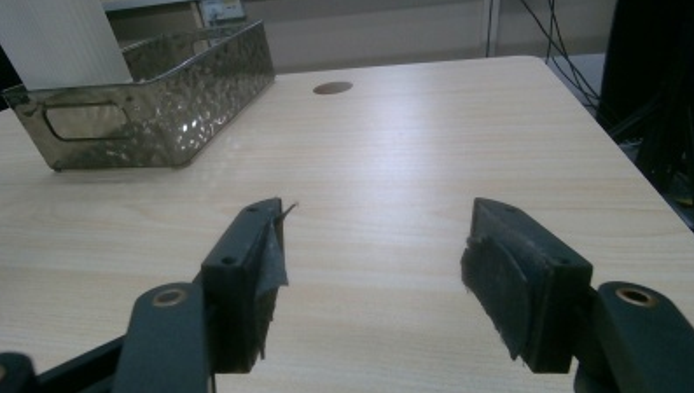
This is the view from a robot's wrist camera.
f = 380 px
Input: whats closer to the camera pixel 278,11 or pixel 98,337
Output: Pixel 98,337 is closer to the camera.
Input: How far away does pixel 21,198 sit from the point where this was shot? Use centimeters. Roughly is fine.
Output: Its depth is about 33 centimetres.
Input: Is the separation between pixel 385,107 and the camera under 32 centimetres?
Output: no
